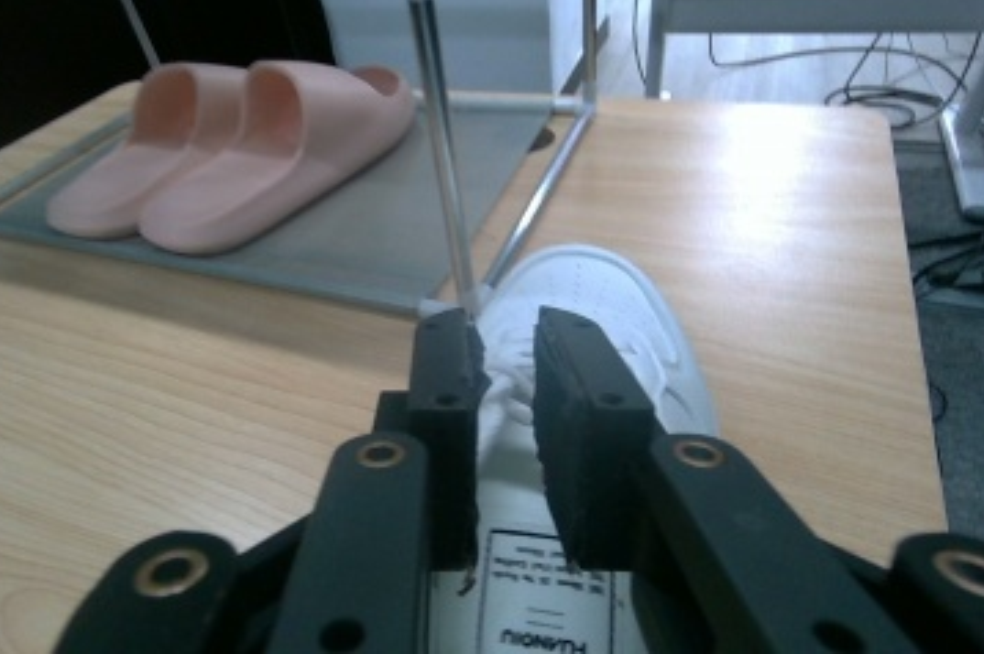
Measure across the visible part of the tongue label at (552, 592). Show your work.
Physical size ≈ 3.5 cm
Endpoints: (483, 590), (615, 595)
Apparent size = √((615 - 483)² + (595 - 590)²) = 132 px
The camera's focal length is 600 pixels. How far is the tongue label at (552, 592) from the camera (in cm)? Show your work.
Distance = focal length · physical size / apparent size = 600 · 3.5 / 132 = 15.9 cm
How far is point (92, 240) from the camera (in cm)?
43.9
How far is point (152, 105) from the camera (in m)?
0.498
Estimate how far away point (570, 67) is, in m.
1.881
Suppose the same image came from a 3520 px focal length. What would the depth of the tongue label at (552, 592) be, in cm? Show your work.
Distance = focal length · physical size / apparent size = 3520 · 3.5 / 132 = 93.3 cm
